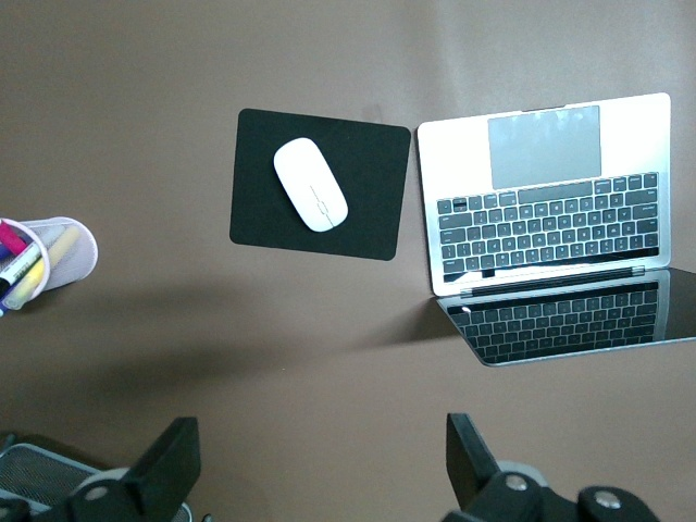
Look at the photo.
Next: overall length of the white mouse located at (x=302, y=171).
About 110 mm.
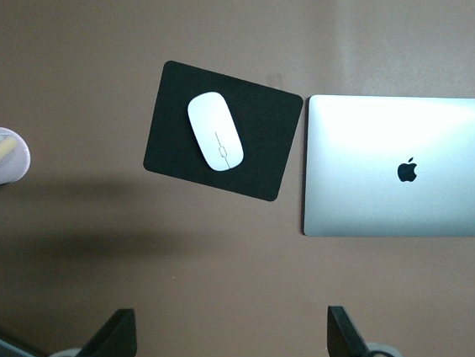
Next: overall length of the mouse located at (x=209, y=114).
About 113 mm.
